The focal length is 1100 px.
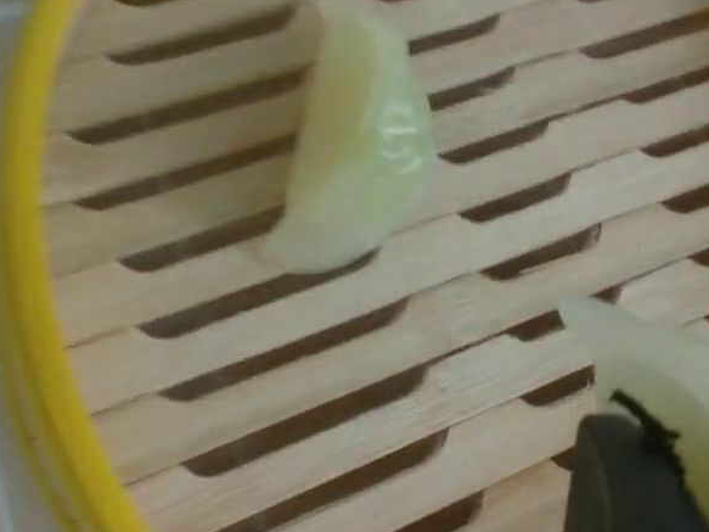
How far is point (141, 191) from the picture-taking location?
0.22 m

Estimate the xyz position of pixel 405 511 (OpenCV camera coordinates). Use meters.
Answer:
(0.010, 0.046, 0.209)

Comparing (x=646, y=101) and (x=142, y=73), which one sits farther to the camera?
(x=646, y=101)

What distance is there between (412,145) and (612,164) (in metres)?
0.06

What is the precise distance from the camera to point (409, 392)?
22.3cm

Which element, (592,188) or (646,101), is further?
(646,101)

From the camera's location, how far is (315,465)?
0.21m

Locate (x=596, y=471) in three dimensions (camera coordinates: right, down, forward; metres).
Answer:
(0.023, 0.019, 0.104)

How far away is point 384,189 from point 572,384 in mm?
60

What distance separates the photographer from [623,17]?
265mm

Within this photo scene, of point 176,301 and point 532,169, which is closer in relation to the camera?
point 176,301

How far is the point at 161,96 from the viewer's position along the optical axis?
225mm

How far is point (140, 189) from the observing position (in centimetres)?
22.1

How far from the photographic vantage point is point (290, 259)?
0.22 m

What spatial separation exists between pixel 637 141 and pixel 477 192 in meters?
0.04

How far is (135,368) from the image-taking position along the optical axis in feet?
0.67

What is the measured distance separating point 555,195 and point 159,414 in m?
0.10

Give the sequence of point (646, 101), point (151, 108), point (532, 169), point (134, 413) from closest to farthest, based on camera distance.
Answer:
point (134, 413)
point (151, 108)
point (532, 169)
point (646, 101)

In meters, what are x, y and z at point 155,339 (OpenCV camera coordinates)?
(-0.038, 0.014, 0.209)

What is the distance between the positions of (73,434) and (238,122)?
0.271 ft

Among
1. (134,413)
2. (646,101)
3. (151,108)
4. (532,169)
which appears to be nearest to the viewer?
(134,413)

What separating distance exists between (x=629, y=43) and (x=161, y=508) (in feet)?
0.52

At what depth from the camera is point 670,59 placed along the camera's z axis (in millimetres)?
268
